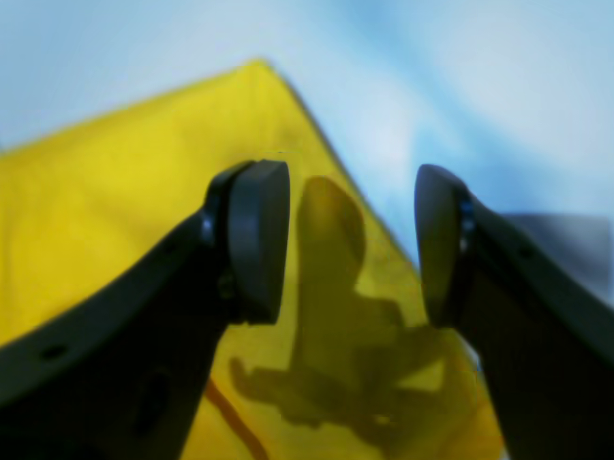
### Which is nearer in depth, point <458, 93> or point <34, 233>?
Point <458, 93> is closer.

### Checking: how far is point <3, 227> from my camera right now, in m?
Looks like 0.204 meters.

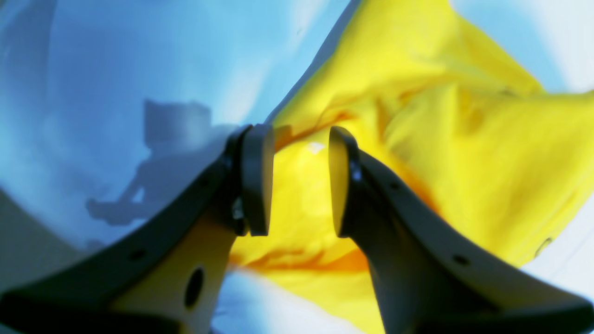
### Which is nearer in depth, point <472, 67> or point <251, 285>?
Point <472, 67> is closer.

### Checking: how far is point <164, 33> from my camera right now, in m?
Looks like 0.160 meters.

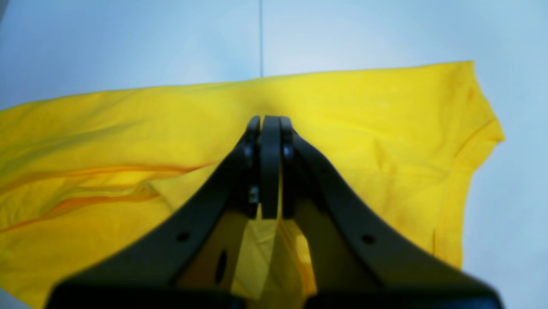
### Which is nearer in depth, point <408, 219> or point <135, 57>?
Point <408, 219> is closer.

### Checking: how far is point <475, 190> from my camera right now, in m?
Looks like 0.165 meters.

